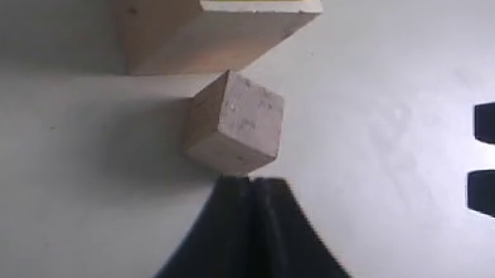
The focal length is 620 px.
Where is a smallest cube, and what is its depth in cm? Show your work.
Location: (232, 136)
Opposite edges: (213, 169), (256, 85)
Size in the image = sqrt((256 - 213)**2 + (169 - 85)**2) = 94 px
Actual size ~ 5.2 cm
Distance from the camera = focal length * actual size / size in the image = 620 * 5.2 / 94 = 34.3 cm
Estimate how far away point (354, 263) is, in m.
0.379
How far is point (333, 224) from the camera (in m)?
0.381
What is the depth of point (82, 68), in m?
0.326
